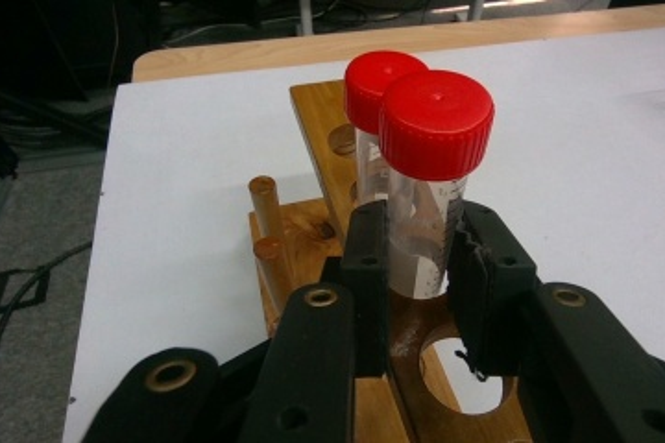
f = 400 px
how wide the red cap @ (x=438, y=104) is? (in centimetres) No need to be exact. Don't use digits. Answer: two centimetres
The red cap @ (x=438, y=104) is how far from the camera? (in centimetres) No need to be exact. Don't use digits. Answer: seven centimetres
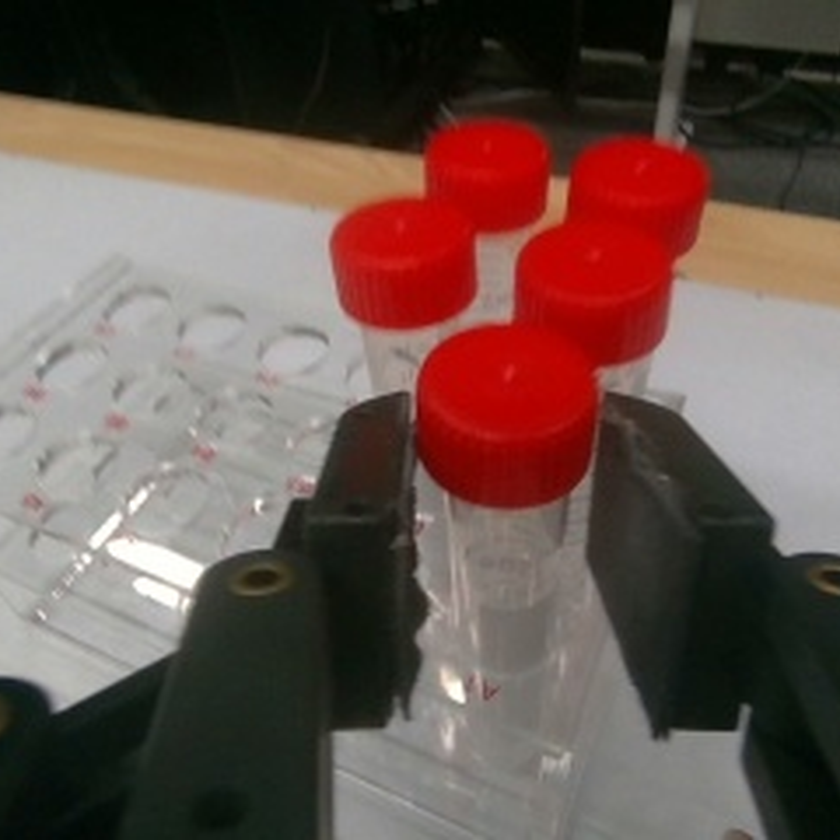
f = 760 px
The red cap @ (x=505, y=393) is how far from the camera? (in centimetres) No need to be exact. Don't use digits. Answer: eight centimetres
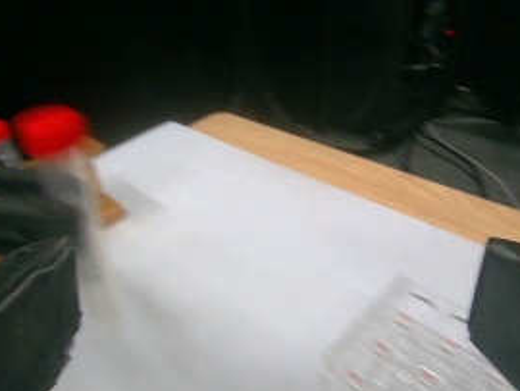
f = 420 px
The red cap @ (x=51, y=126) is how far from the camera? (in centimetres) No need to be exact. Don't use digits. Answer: fourteen centimetres
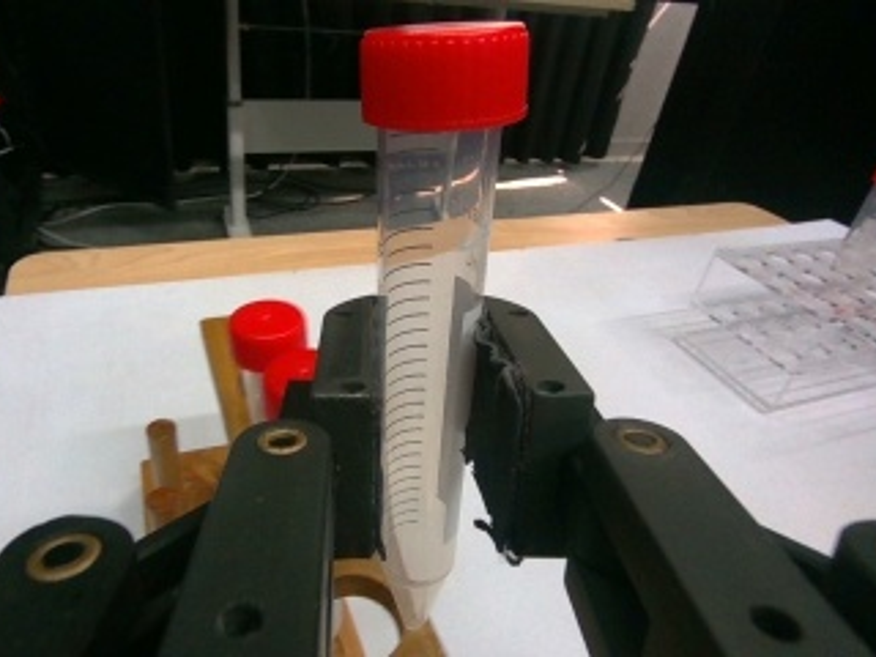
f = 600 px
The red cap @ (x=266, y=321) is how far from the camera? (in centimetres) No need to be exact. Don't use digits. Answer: sixteen centimetres
